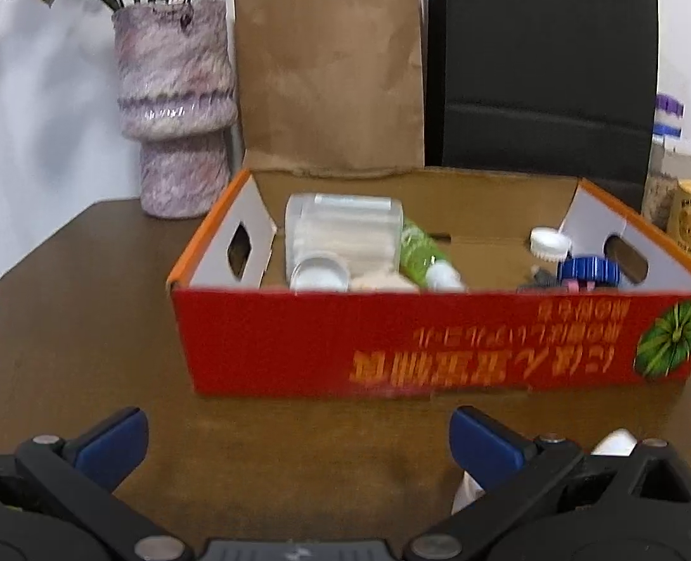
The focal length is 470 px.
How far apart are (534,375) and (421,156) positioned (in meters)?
0.32

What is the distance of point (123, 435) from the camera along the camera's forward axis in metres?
0.11

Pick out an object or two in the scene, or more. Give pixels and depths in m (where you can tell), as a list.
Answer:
- red cardboard box (442, 347): 0.235 m
- black bag (544, 62): 0.421 m
- green spray bottle (420, 252): 0.361 m
- brown paper bag (328, 75): 0.476 m
- clear plastic container (344, 230)

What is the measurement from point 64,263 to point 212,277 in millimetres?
238

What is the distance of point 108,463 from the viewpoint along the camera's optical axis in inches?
4.06

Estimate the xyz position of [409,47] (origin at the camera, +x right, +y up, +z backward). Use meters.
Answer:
(0.074, 0.253, -0.467)

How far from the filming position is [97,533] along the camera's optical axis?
5.7 centimetres

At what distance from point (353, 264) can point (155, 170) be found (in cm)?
27.5

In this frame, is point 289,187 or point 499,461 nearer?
point 499,461

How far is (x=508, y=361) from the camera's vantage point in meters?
0.24

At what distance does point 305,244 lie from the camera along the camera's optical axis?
34.2 cm

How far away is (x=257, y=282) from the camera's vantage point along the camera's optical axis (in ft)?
1.16

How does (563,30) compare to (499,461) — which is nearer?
(499,461)

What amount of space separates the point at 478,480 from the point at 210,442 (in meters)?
0.15

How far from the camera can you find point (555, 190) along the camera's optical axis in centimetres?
43.1

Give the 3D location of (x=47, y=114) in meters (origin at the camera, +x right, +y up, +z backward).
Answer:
(-0.417, 0.243, -0.546)

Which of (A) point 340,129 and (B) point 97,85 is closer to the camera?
(A) point 340,129

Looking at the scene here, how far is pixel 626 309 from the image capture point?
0.23 metres
